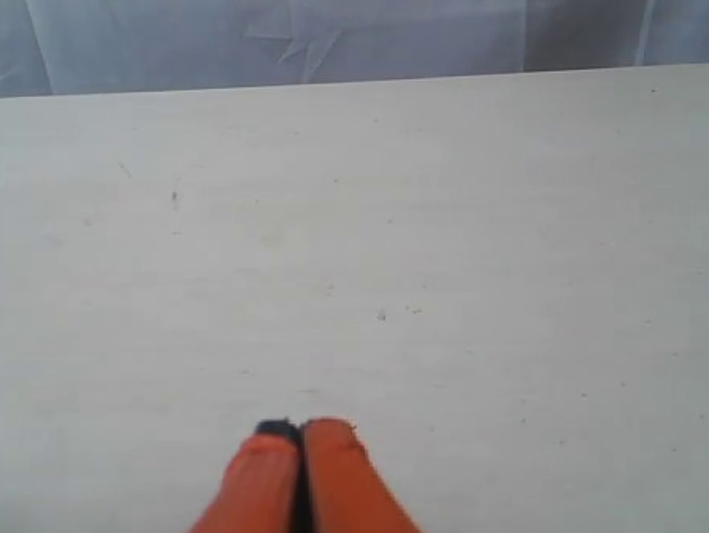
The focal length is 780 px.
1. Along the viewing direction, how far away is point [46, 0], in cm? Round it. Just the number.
72
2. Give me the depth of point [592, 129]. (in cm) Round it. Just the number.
58
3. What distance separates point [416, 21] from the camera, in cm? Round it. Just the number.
74
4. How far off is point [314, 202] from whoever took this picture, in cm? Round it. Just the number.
51
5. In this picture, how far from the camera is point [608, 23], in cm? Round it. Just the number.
75
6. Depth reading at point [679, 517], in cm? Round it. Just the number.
32
